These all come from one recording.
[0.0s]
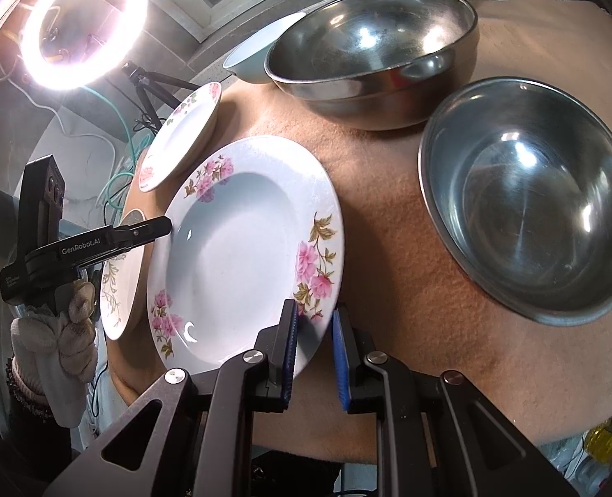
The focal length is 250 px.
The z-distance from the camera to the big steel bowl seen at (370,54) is 14.2 cm.
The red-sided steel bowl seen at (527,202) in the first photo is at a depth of 8.7 cm.
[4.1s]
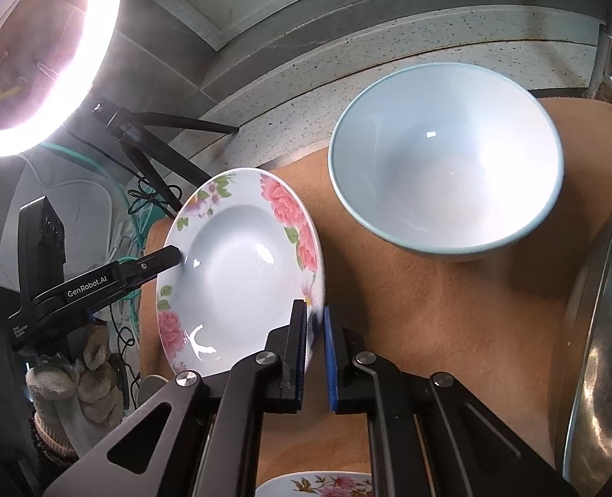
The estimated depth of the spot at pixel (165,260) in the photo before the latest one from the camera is 21.2 cm.
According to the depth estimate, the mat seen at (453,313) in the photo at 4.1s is 11.5 cm from the camera.
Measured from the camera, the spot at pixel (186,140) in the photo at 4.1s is 35.2 cm away.
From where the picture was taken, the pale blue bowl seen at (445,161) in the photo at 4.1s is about 11.6 cm away.
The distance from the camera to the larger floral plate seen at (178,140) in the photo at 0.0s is 32.5 cm.
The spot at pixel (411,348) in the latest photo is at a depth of 12.2 cm.
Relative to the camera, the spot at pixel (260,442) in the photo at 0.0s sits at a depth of 14.1 cm.
